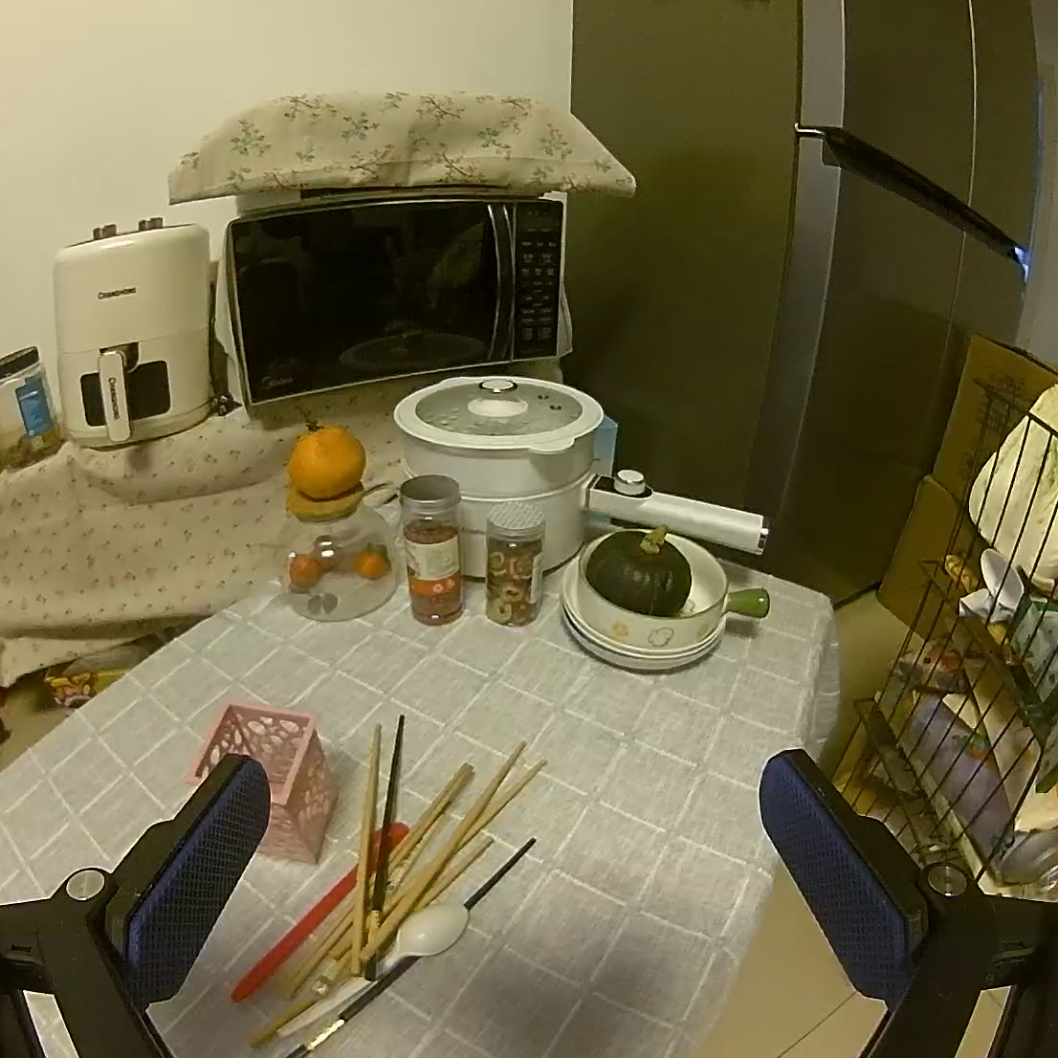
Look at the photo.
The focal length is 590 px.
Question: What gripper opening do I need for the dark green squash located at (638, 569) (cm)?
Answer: 10.0 centimetres.

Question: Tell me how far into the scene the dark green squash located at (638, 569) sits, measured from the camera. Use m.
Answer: 0.536 metres.

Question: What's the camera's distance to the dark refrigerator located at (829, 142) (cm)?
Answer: 47.6 centimetres.

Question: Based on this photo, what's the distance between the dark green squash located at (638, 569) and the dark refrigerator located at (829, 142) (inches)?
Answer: 22.9 inches.

